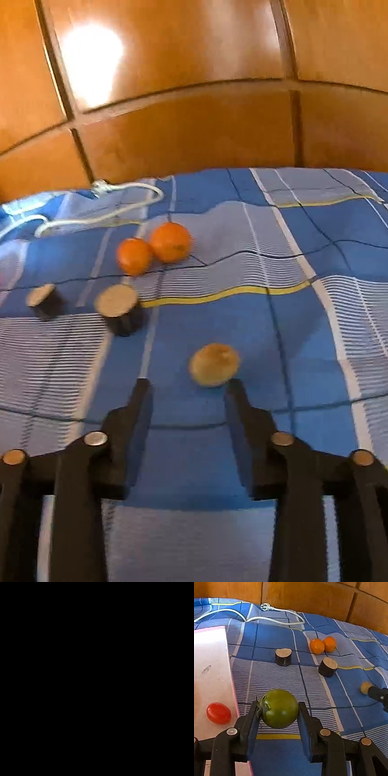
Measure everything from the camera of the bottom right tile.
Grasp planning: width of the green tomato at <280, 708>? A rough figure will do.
0.03 m
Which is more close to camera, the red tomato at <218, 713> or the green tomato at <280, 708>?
the green tomato
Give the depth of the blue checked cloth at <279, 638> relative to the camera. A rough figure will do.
0.34 m
